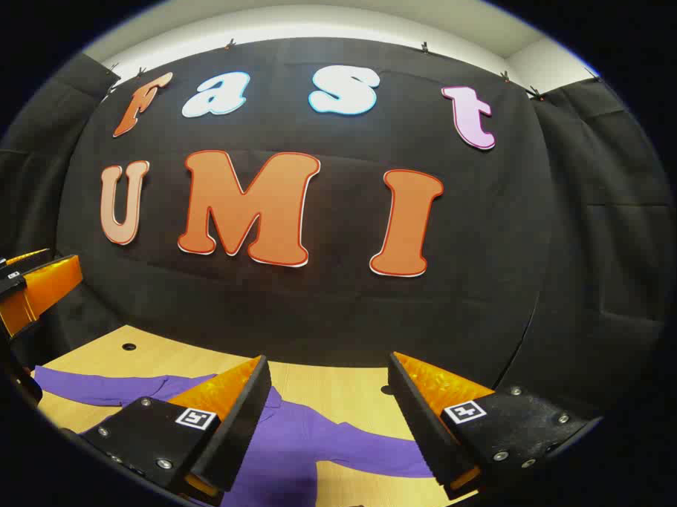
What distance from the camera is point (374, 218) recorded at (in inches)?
22.51

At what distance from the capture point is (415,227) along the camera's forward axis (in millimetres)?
583

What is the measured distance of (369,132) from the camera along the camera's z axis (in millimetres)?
523

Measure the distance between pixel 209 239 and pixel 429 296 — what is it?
0.628 m

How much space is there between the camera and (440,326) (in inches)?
26.87

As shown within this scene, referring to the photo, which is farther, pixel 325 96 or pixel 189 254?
pixel 189 254

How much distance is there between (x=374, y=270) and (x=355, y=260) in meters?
0.057

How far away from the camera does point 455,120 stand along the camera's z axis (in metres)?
0.530

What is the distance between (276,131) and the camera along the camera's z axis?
50.6 centimetres

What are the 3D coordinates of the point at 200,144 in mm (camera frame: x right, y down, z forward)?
(-356, -330, 493)

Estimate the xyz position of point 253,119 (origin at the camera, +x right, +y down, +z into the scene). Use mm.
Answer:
(-208, -389, 495)

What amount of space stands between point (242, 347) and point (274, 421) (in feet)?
1.076

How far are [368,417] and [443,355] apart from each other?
0.398m

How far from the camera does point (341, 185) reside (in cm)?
54.5

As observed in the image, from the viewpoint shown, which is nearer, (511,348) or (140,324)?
(140,324)

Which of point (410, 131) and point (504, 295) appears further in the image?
point (504, 295)

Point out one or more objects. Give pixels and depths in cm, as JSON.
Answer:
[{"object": "garment", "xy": [297, 434], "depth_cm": 36.0}, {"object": "wooden table", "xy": [319, 387], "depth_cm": 58.3}]

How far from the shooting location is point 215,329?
0.639 m
